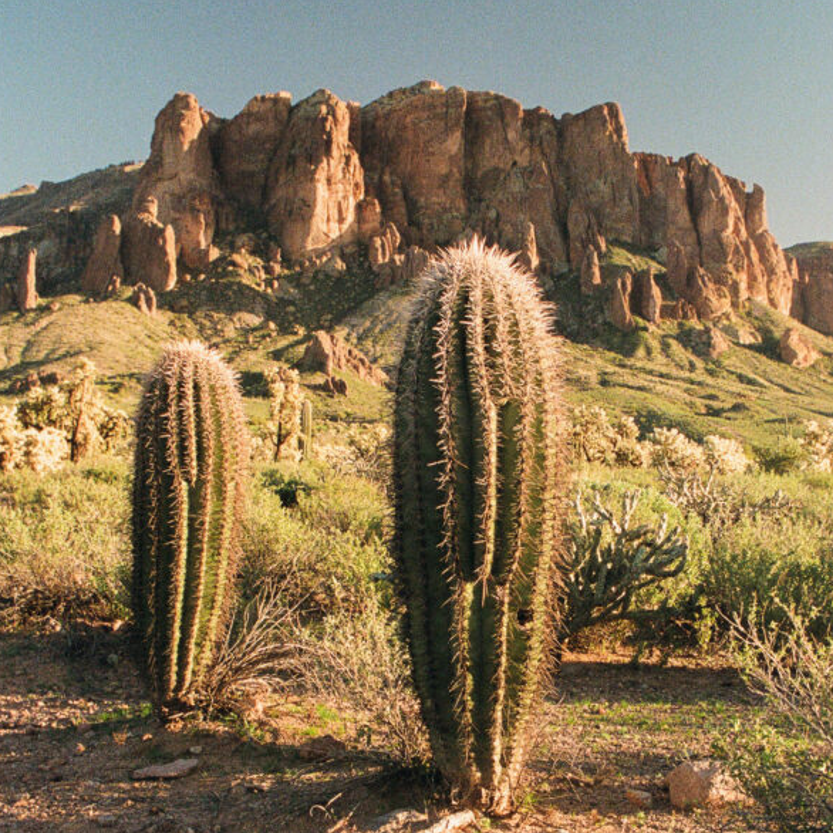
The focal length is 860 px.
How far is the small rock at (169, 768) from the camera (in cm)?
485.5
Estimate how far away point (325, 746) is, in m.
5.143
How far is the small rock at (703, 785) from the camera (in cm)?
427.0
